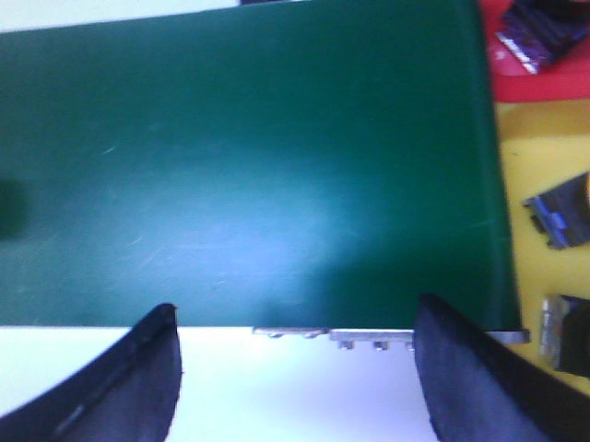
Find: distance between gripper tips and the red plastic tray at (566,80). The fingertips are 19.9cm from the red plastic tray at (566,80).
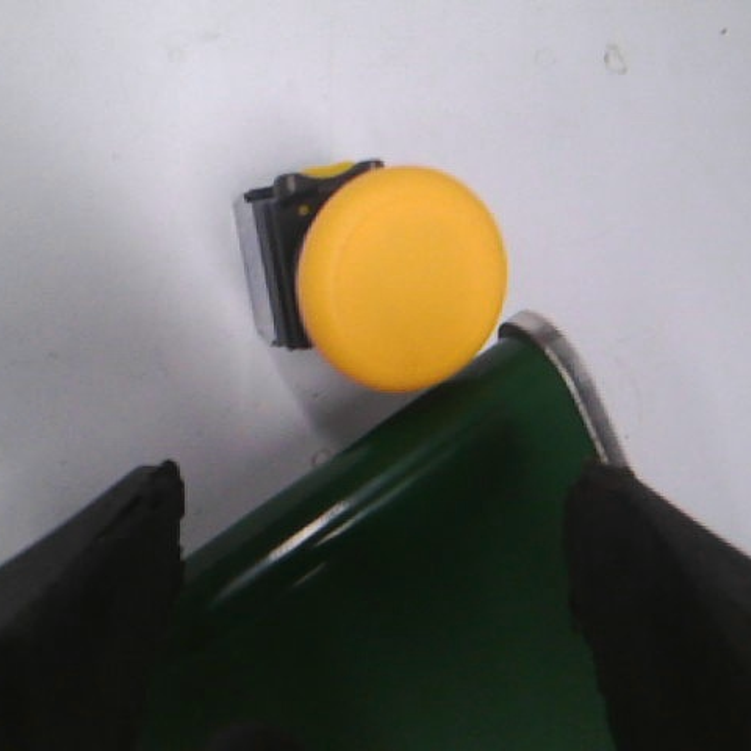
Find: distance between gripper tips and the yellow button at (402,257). The fingertips are 5.1cm from the yellow button at (402,257).
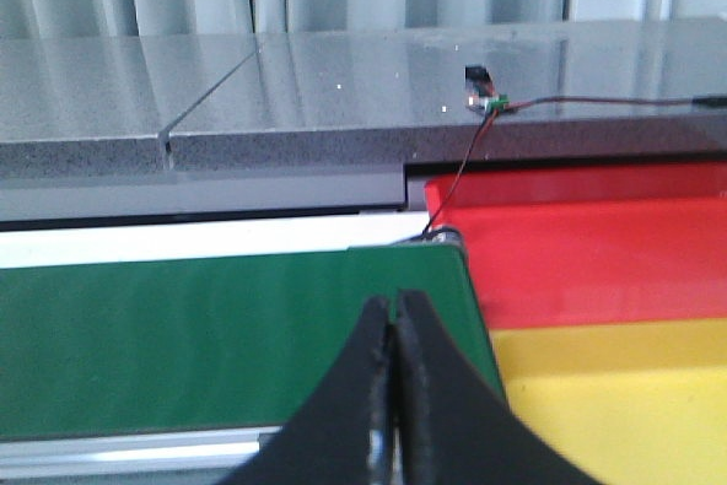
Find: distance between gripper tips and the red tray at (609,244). The fingertips are 43.9cm from the red tray at (609,244).
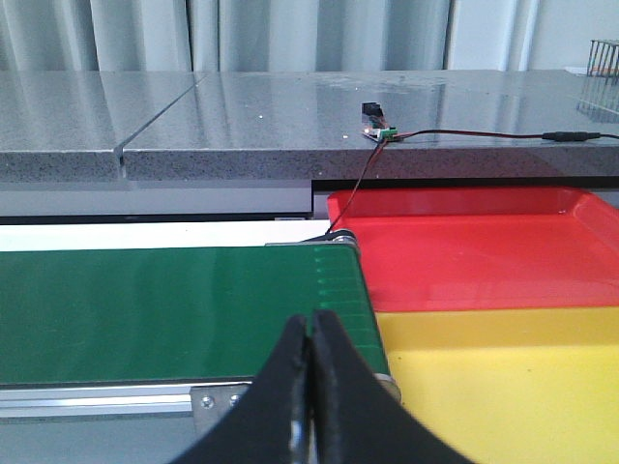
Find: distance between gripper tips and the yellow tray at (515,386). The fingertips are 27.4cm from the yellow tray at (515,386).
